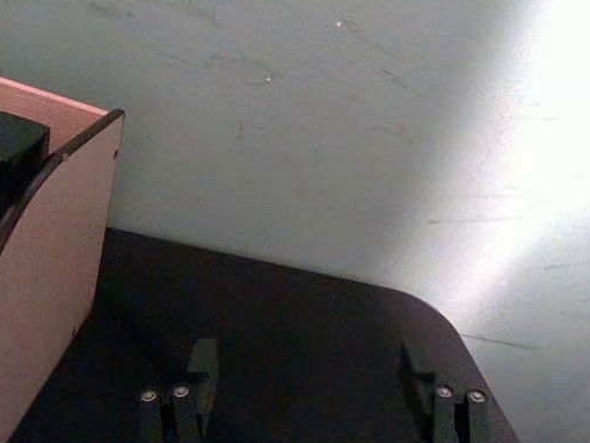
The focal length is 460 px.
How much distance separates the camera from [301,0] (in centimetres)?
31.0

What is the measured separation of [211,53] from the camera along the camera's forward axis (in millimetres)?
323

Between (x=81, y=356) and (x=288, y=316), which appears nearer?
(x=81, y=356)

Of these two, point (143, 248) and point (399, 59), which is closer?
point (399, 59)

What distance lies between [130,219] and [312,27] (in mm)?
216

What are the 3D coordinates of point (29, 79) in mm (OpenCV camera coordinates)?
(-190, -102, 319)

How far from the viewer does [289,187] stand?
385 mm

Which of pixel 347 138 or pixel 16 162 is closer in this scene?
pixel 16 162

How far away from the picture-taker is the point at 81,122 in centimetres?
23.1

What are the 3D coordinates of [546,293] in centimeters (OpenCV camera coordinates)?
(26.3, 7.6, 48.1)

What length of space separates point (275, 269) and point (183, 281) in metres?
0.089

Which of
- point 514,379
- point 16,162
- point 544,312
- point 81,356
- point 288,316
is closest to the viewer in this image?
point 16,162

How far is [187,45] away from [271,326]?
213mm

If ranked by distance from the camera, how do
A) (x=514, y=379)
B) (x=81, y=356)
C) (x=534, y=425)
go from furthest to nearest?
(x=534, y=425) → (x=514, y=379) → (x=81, y=356)

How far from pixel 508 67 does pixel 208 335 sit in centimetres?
30.0

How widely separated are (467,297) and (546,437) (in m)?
0.309

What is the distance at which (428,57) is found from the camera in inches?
13.35

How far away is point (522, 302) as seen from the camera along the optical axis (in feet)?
1.587

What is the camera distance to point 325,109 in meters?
0.353

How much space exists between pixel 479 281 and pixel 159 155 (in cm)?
33.1

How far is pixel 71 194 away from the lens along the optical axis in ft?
0.635

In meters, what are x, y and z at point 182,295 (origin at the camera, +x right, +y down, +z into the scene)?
(-0.083, 0.054, 0.336)

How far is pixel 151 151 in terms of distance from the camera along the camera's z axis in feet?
1.171
